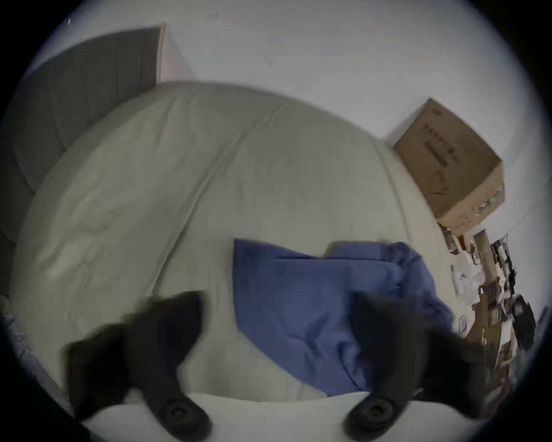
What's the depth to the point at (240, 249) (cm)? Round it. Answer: I'd estimate 21 centimetres.
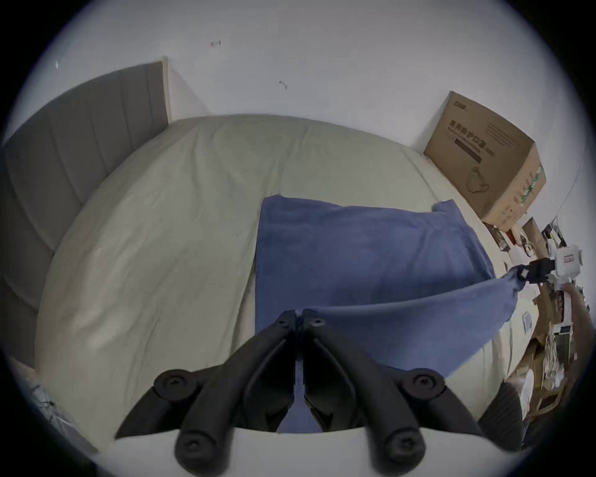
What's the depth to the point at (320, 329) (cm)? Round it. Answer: I'd estimate 8 centimetres.
